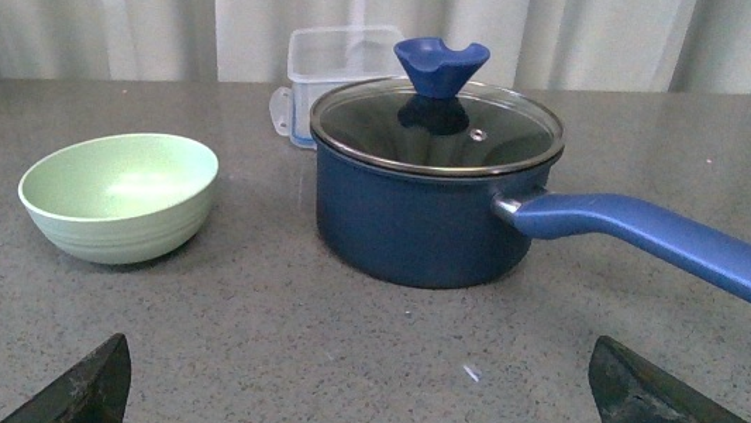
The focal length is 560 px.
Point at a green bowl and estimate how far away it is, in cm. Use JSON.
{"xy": [120, 196], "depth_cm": 43.8}
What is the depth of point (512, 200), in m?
0.316
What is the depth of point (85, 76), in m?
0.770
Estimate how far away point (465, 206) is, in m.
0.321
